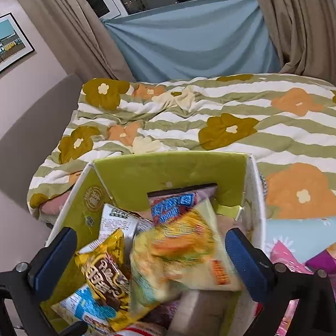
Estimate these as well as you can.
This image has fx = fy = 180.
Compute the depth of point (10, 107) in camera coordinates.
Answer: Close to 785 mm.
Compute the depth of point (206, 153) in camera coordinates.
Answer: Close to 220 mm.
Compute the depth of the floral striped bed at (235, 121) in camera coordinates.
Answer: Close to 694 mm.
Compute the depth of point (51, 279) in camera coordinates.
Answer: Close to 61 mm.
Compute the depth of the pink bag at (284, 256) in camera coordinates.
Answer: Close to 177 mm.
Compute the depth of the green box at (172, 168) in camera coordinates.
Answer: Close to 255 mm.
